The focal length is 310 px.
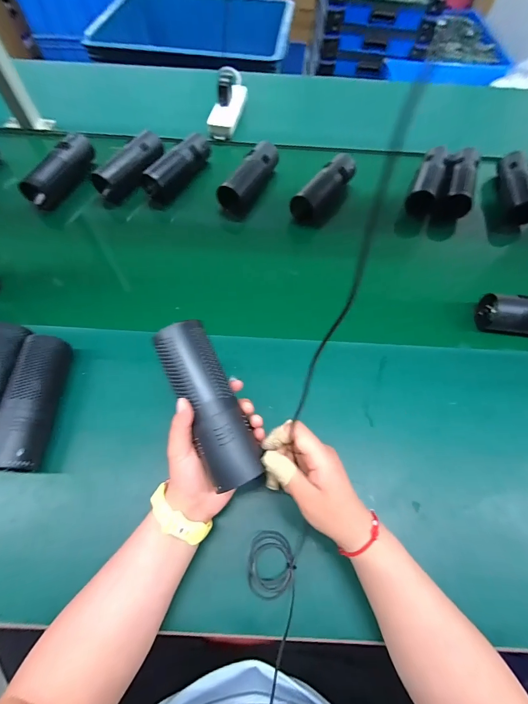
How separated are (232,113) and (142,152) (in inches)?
10.18

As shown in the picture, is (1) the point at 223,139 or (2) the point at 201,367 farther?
(1) the point at 223,139

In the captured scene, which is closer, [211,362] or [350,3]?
[211,362]

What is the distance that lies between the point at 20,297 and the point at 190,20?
132.2 centimetres

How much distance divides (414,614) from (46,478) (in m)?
0.41

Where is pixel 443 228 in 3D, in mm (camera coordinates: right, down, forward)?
(383, -263, 670)

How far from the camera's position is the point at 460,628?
27.7cm

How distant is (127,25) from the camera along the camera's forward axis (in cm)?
114.5

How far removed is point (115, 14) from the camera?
109.0cm

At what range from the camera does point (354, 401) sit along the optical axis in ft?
1.43

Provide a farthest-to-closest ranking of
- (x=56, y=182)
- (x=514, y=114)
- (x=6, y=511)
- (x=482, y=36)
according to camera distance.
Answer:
(x=482, y=36) > (x=514, y=114) > (x=56, y=182) > (x=6, y=511)

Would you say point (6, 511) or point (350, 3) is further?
point (350, 3)

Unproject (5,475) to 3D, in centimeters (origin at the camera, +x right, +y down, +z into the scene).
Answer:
(-29.8, 14.3, 36.3)

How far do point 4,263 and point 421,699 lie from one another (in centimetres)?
77.6

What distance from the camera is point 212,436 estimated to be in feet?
0.92

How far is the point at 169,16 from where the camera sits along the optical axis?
115.9cm

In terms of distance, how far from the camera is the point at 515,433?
0.46m

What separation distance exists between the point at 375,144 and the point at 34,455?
1.38 metres

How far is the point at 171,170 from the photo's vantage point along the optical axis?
614 mm

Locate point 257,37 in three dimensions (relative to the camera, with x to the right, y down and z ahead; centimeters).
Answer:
(-2.4, -120.6, 120.7)

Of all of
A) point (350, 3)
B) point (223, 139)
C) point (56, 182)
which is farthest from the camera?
point (350, 3)

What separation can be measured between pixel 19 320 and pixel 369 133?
1.26 metres

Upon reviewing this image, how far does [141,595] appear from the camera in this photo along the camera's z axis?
280 mm
